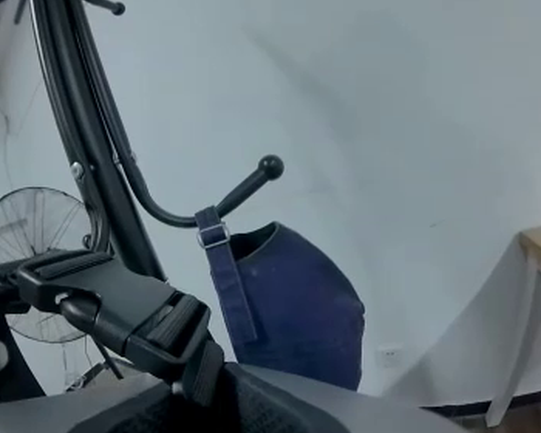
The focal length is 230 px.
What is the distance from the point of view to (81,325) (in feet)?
0.247

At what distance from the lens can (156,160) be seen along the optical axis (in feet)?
2.664

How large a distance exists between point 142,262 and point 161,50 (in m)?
0.873

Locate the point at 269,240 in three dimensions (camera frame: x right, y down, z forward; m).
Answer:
(0.000, 0.018, 0.176)

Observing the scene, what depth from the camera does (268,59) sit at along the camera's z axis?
626 mm

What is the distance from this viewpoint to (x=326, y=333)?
0.161 m

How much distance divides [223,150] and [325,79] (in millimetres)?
357

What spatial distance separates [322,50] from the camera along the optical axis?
0.585 meters

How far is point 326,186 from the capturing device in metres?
0.668

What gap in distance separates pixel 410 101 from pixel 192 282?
0.962 metres

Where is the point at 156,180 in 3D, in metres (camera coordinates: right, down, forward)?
(-0.429, -0.150, 0.833)

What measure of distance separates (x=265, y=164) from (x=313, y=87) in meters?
0.535

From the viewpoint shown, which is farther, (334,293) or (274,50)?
(274,50)

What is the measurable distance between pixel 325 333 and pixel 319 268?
0.048 meters

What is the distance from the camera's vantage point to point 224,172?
745 mm

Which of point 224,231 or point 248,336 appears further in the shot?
point 224,231

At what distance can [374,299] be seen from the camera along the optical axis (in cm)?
69.5

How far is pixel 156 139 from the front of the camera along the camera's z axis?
2.596ft

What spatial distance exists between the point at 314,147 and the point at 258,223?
280 millimetres

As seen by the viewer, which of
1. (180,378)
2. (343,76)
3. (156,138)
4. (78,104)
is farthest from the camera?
(156,138)

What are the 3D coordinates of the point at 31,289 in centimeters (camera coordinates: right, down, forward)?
(-11.3, 3.3, 7.2)

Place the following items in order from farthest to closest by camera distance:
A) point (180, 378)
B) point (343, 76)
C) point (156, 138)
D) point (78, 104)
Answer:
point (156, 138) → point (343, 76) → point (78, 104) → point (180, 378)

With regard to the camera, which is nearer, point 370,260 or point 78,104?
point 78,104
